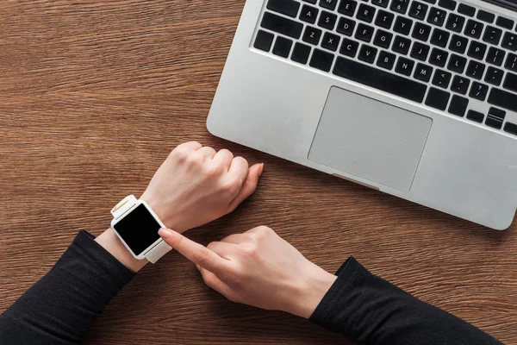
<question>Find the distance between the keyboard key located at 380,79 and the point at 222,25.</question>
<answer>17.0 cm</answer>
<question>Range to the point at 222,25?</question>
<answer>72.3 cm</answer>
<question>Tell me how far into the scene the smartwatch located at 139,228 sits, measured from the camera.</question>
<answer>69.9 cm</answer>
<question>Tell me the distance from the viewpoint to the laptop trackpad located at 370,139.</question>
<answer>70.0 cm</answer>
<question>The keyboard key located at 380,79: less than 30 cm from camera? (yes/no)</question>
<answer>no</answer>
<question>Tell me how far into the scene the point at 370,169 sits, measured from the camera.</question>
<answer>70.2 cm</answer>
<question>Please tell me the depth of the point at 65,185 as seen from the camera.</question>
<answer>73.0 cm</answer>
